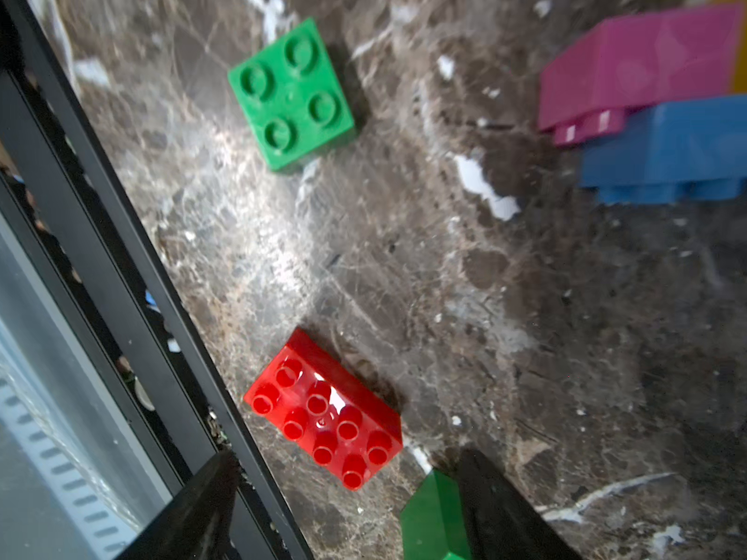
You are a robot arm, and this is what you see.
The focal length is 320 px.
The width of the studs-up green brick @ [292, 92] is 3.2 cm.
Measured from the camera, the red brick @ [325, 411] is 12.4 cm away.
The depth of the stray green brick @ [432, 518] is 13.4 cm.
